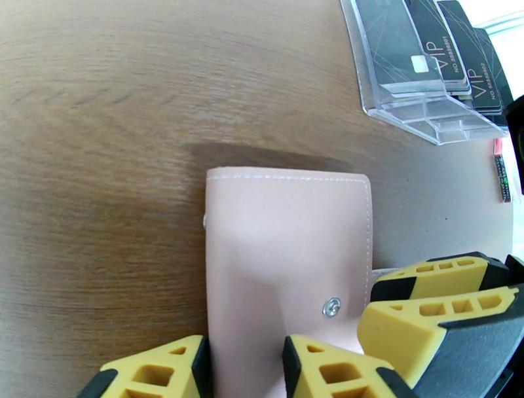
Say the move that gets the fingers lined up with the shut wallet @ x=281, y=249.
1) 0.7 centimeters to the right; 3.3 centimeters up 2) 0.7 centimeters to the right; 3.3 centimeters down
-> 1) 0.7 centimeters to the right; 3.3 centimeters up
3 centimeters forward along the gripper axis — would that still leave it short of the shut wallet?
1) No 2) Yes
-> 1) No
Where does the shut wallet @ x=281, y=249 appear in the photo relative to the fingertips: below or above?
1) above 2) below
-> 1) above
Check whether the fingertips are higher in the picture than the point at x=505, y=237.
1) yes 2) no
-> 2) no
